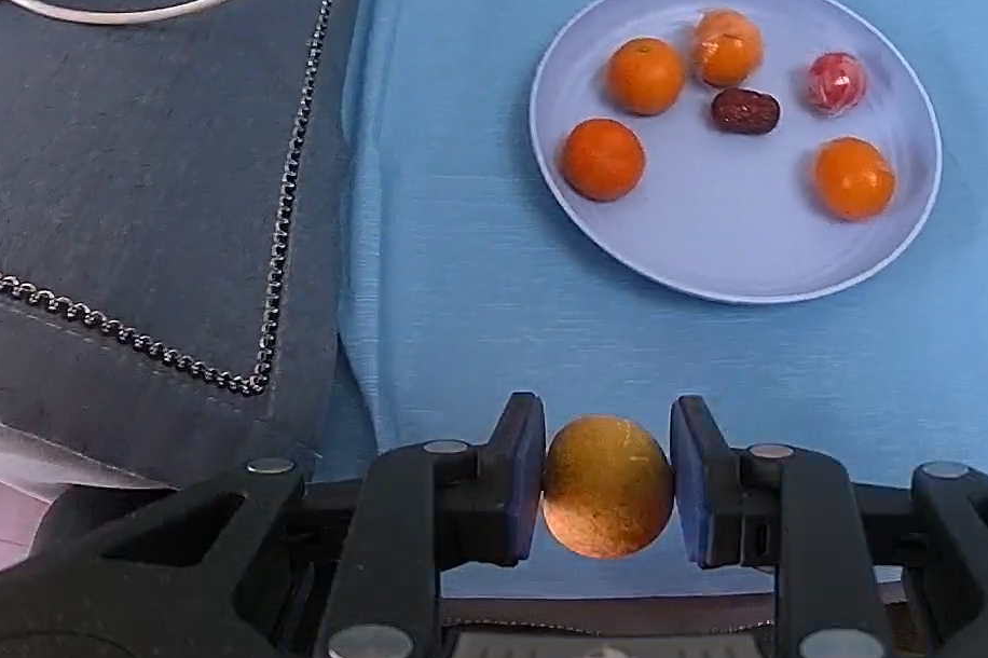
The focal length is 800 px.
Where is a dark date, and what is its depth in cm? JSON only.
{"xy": [744, 111], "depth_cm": 39.1}
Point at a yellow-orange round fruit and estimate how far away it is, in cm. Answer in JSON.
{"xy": [607, 499], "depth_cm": 12.6}
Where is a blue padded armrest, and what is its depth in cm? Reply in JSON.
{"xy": [95, 168], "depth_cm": 22.5}
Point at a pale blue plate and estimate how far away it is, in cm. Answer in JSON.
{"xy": [915, 201], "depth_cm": 36.6}
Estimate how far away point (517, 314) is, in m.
0.350
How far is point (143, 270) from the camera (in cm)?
22.9
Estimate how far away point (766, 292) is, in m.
0.353
